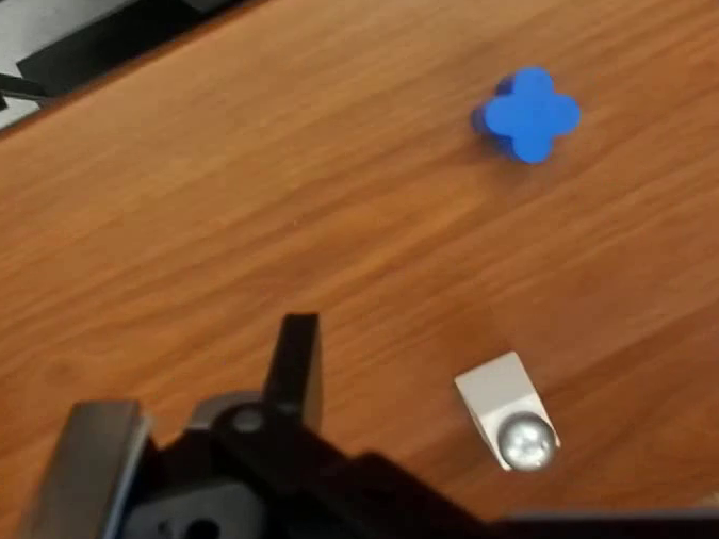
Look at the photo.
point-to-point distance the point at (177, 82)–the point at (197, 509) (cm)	31.9
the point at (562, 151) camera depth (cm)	39.8
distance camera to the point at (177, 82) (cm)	39.3
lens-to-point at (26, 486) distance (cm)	43.2
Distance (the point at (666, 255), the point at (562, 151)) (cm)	8.0
